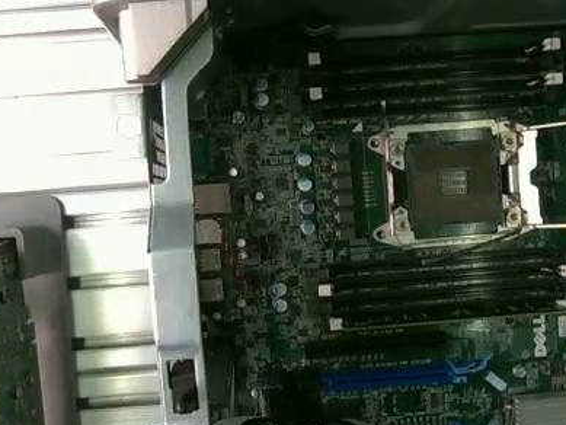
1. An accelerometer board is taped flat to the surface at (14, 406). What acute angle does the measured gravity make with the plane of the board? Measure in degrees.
0
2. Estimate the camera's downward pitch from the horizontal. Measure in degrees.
87
